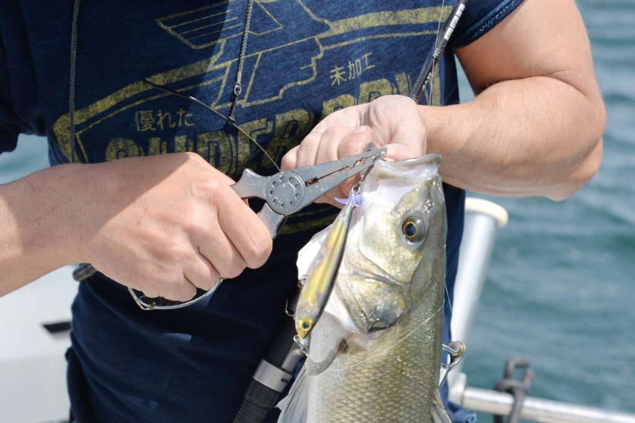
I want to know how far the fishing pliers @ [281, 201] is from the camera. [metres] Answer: I'd say 0.682 m.
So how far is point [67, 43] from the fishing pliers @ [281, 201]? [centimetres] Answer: I get 17.5 cm.
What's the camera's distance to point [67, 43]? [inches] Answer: Looks like 28.4 in.
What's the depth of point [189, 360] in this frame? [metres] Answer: Maybe 0.808 m.
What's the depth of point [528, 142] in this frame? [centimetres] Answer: Point [528, 142] sits about 86.2 cm away.
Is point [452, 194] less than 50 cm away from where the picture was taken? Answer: No.
